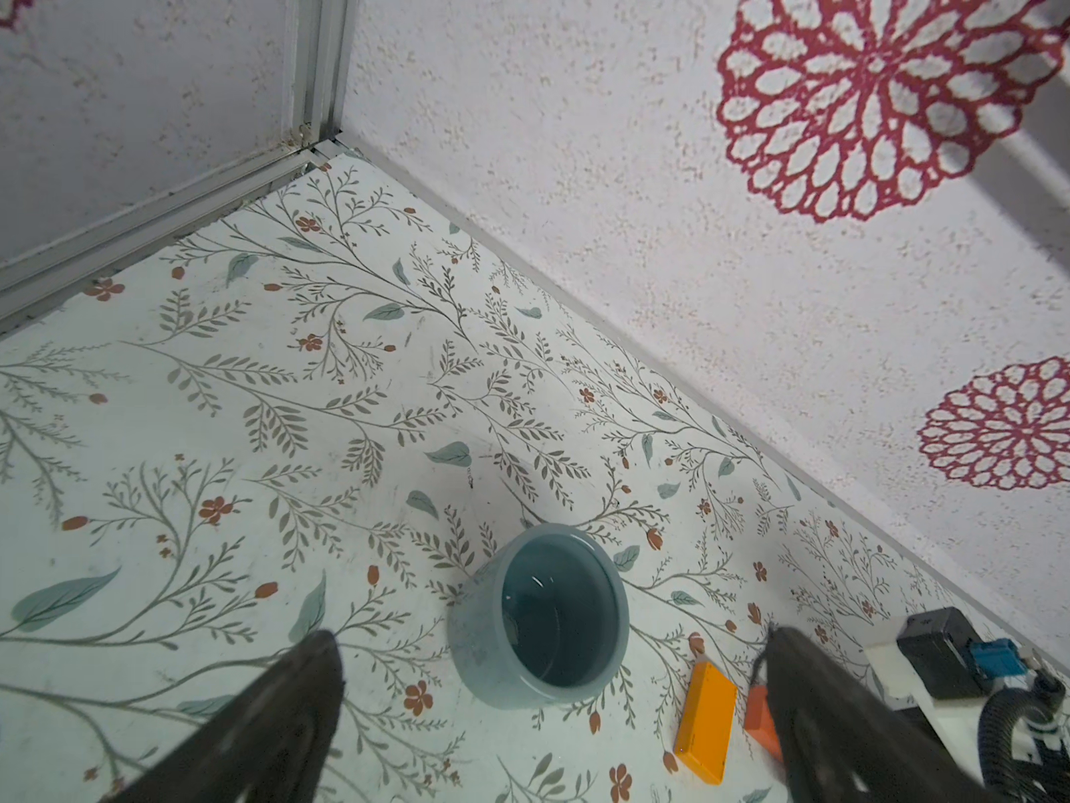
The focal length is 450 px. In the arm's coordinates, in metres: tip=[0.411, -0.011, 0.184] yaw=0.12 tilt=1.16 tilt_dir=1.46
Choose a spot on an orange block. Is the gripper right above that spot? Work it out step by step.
Orange block: at (701, 748)
Going straight down, the gripper lands at: (381, 717)
Gap right in the image: about 0.193 m
Gap up in the image: about -0.013 m
Image right, in the arm's axes = (cos(yaw), sin(yaw)) = (cos(0.12), sin(0.12)) = (0.993, 0.120)
Image up, in the arm's axes = (-sin(yaw), cos(yaw)) = (-0.120, 0.993)
Move = gap right * image right + gap up * image up = 0.193 * (0.993, 0.120) + (-0.013) * (-0.120, 0.993) = (0.193, 0.010) m
Target = tip + move = (0.411, -0.011) + (0.193, 0.010) = (0.604, -0.001) m
Length of the move = sqrt(0.193^2 + 0.010^2) = 0.193 m
Lined up (within 0.02 m)? 0.193 >= 0.02, so no
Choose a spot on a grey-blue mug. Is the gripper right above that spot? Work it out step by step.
Grey-blue mug: at (540, 609)
Going straight down, the gripper lands at: (381, 717)
Gap right in the image: about 0.081 m
Gap up in the image: about 0.053 m
Image right, in the arm's axes = (cos(yaw), sin(yaw)) = (cos(0.12), sin(0.12)) = (0.993, 0.120)
Image up, in the arm's axes = (-sin(yaw), cos(yaw)) = (-0.120, 0.993)
Move = gap right * image right + gap up * image up = 0.081 * (0.993, 0.120) + 0.053 * (-0.120, 0.993) = (0.074, 0.062) m
Target = tip + move = (0.411, -0.011) + (0.074, 0.062) = (0.485, 0.051) m
Length of the move = sqrt(0.074^2 + 0.062^2) = 0.097 m
Lined up (within 0.02 m)? 0.097 >= 0.02, so no
